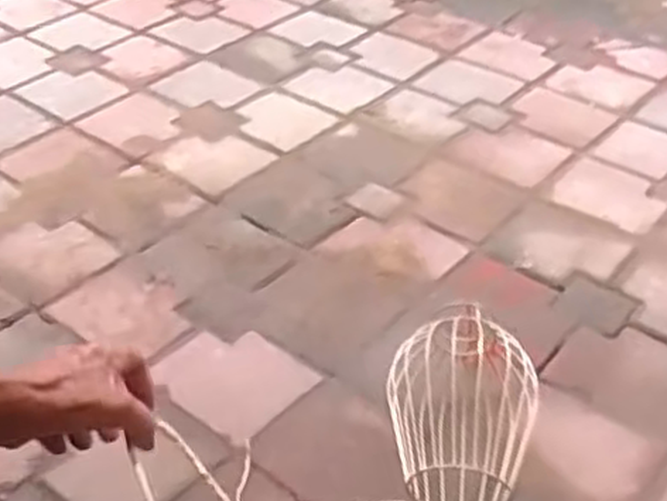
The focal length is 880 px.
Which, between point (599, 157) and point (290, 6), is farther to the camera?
point (290, 6)

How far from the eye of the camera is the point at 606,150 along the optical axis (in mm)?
1847

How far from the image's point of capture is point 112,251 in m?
1.464

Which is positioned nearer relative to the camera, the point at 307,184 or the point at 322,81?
the point at 307,184

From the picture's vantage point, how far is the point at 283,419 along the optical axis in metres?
1.191

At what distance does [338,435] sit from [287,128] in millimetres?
823

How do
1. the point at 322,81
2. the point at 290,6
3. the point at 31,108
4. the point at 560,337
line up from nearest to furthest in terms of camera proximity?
the point at 560,337 → the point at 31,108 → the point at 322,81 → the point at 290,6

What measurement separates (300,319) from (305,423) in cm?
22.0

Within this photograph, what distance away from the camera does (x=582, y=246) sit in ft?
5.239

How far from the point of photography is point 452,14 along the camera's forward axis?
2419 mm

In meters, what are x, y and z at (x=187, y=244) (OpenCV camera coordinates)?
(-0.250, -0.011, 1.474)

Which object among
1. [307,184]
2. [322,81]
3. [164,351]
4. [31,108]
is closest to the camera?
[164,351]

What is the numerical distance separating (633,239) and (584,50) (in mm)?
793

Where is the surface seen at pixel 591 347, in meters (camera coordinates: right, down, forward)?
(0.381, 0.148, 1.405)

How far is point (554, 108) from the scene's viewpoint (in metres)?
2.012

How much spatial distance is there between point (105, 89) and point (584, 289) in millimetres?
1065

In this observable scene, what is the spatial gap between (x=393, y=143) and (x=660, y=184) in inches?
19.62

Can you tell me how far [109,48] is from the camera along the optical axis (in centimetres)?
206.4

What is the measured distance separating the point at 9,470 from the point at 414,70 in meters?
1.409

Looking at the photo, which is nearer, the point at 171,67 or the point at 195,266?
the point at 195,266

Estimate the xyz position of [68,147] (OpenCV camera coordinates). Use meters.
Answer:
(-0.535, -0.208, 1.724)

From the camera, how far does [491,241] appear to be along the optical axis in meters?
1.591

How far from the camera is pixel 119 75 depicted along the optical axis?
196.5 centimetres
